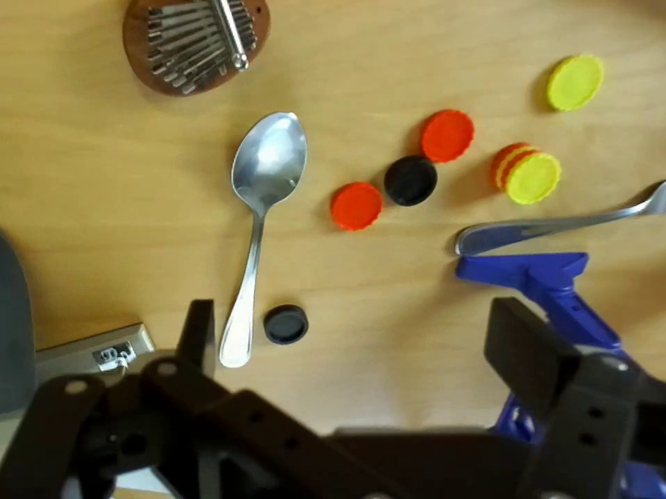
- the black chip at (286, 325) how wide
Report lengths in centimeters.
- about 3.2 cm
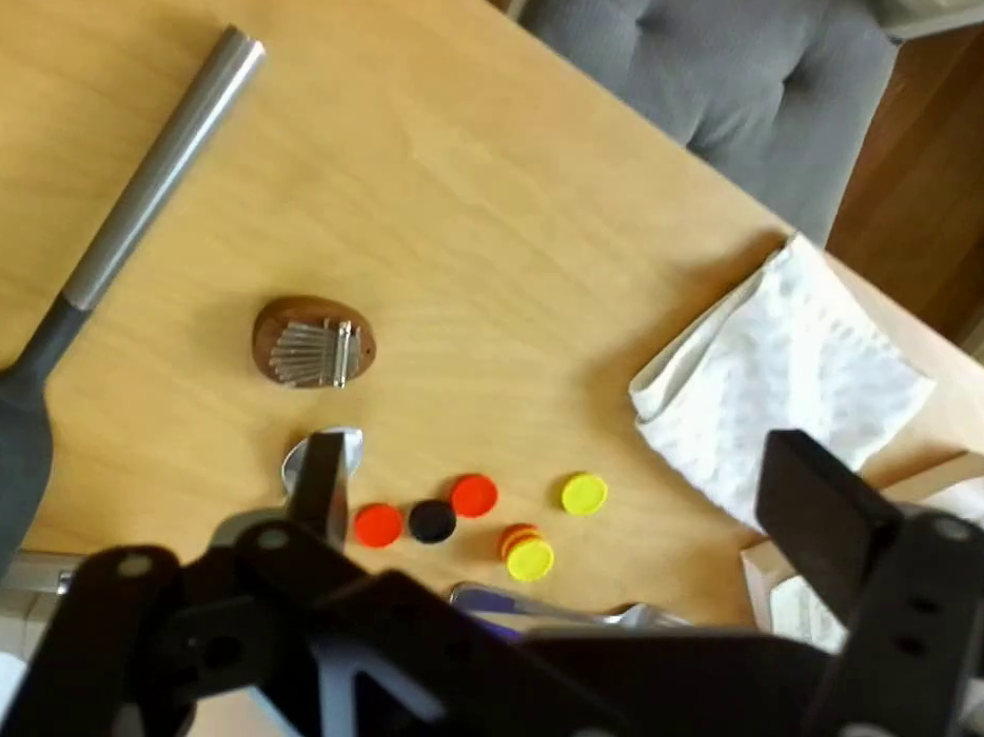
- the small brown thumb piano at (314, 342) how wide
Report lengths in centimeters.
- about 6.9 cm
